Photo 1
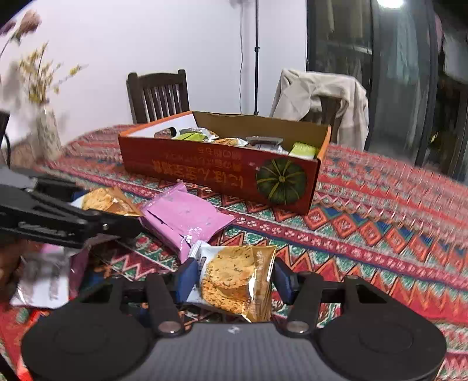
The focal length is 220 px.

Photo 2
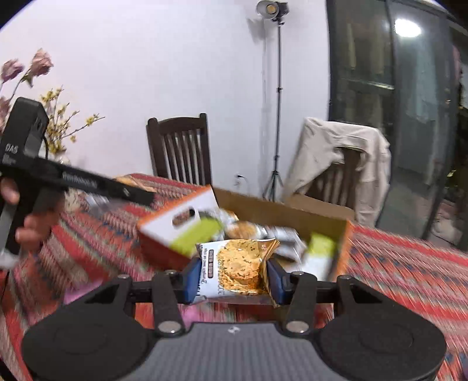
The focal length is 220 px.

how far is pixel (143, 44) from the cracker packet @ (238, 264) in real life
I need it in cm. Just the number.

101.4

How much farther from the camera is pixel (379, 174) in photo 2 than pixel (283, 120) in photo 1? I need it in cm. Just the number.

49.5

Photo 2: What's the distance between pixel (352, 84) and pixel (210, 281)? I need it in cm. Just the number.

197.1

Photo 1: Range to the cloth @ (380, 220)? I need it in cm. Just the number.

23.5

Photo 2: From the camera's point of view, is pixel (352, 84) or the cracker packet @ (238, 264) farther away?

pixel (352, 84)

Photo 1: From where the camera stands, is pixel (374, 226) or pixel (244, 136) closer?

pixel (374, 226)

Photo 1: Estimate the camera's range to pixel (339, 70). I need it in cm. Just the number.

142.2

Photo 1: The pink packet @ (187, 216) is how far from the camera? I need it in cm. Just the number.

20.9

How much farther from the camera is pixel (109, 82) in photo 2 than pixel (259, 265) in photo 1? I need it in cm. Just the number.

49.6

